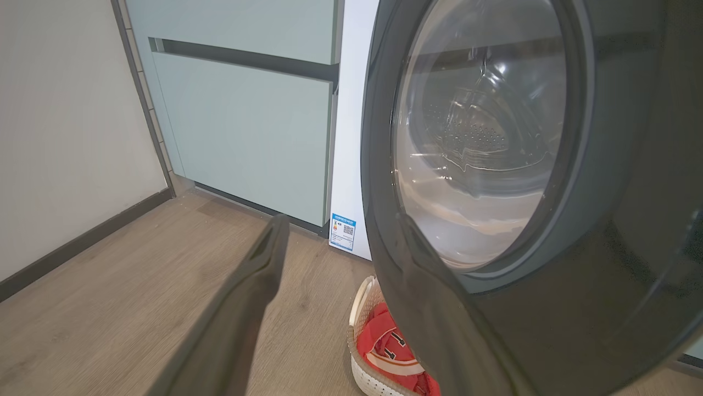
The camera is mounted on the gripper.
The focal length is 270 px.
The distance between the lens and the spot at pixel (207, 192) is 1016 millimetres.
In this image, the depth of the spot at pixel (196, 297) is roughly 657 millimetres.
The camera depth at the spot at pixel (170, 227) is 851 millimetres.
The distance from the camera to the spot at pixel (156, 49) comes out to 669 millimetres.
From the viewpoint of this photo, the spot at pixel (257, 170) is 741 millimetres away.
